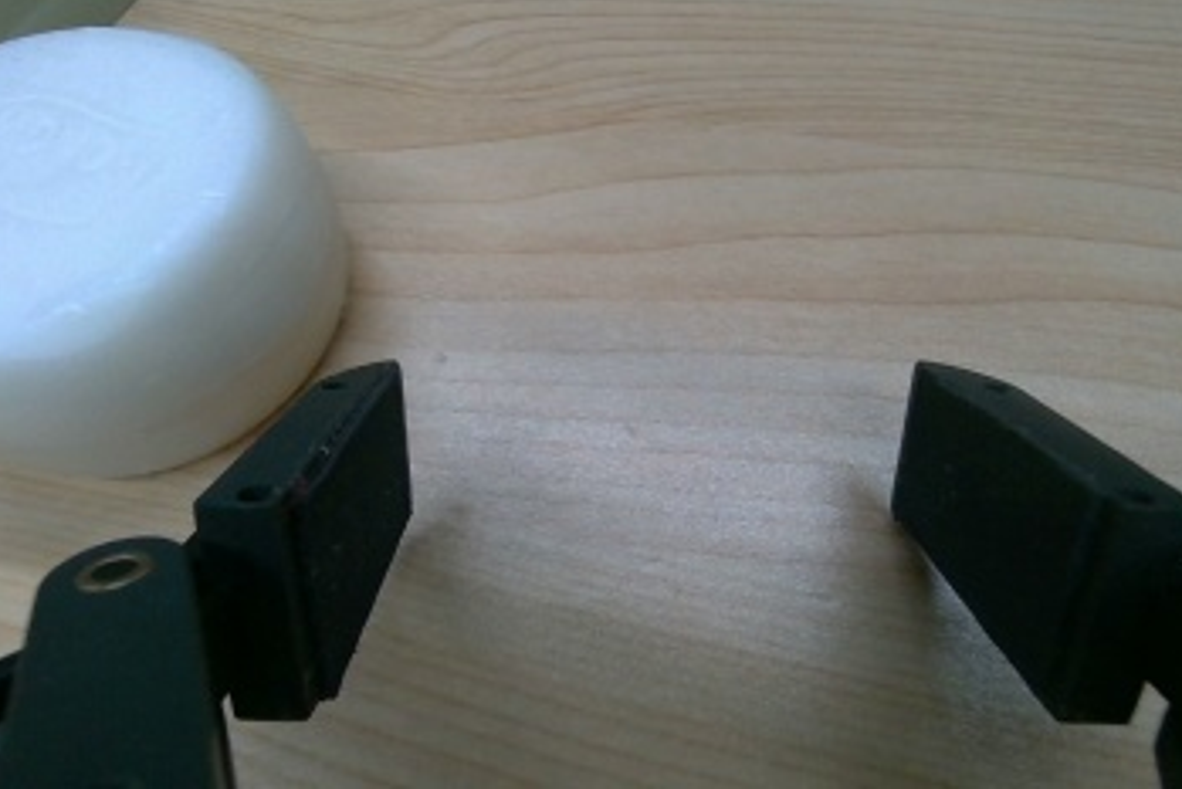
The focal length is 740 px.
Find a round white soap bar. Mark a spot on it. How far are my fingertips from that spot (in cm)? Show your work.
Where the fingertips would meet: at (649, 425), depth ~ 11.2 cm
Round white soap bar: at (110, 255), depth ~ 8.9 cm
Forward = object depth - fingertip depth = 8.9 - 11.2 = -2.3 cm
Right of the fingertips ~ -6.7 cm
Down from the fingertips ~ -2.2 cm
Total distance = sqrt(forward**2 + right**2 + down**2) = sqrt((-2.3)**2 + (-6.7)**2 + (-2.2)**2) = 7.4 cm
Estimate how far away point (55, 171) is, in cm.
9.5
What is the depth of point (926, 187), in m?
0.137
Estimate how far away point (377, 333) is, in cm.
12.6
